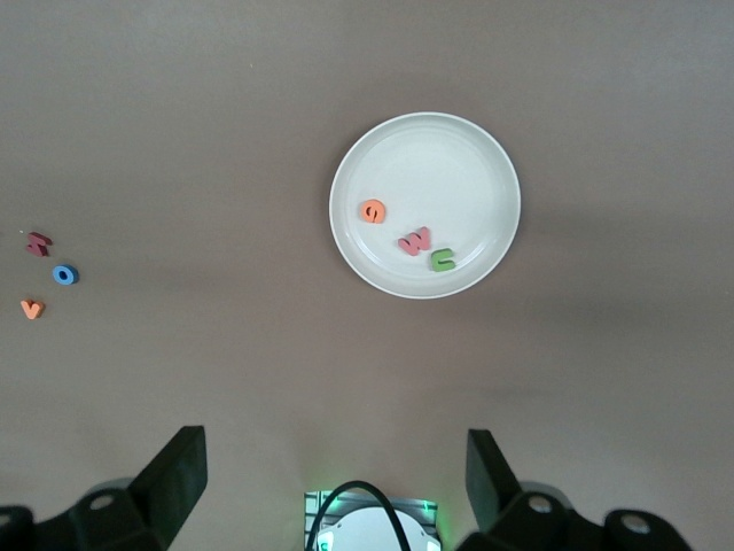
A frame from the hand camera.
**Question:** Is the beige plate near (x=447, y=155) further away from the camera than the surface at (x=483, y=405)? True or false?
**Answer:** false

**Question:** Estimate how far from the lens the surface at (x=180, y=311) is. Answer in cm. Tell me briefly.
**Answer:** Approximately 55.1 cm.

**Question:** Along the viewing direction, how far away is the surface at (x=291, y=474) (cm)? Tell me briefly.
**Answer:** Estimated at 64.3 cm.

**Question:** Estimate the distance from the camera to the surface at (x=647, y=242). Answer in cm. Tell me briefly.
**Answer:** About 48.6 cm.

**Question:** Depth reading at the surface at (x=45, y=178) (cm)? Tell me briefly.
**Answer:** Its depth is about 49.4 cm.

**Question:** Is the gap between the camera and the surface at (x=86, y=161) smaller than 90 cm? True or false?
**Answer:** true

**Question:** I want to know how far the surface at (x=112, y=307) is from the camera. Answer in cm. Tell me briefly.
**Answer:** Roughly 55.3 cm.

